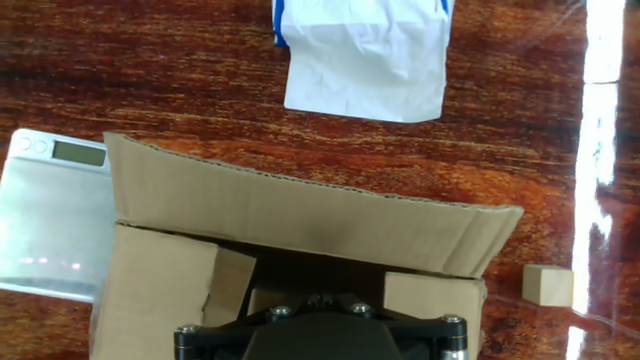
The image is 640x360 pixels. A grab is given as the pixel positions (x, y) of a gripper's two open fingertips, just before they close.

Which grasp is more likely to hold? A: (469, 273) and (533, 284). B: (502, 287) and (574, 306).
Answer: B

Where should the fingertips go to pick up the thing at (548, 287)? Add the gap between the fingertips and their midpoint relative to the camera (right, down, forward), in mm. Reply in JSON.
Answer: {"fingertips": [[537, 325], [542, 239]], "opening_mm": 76, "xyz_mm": [191, 85, 401]}

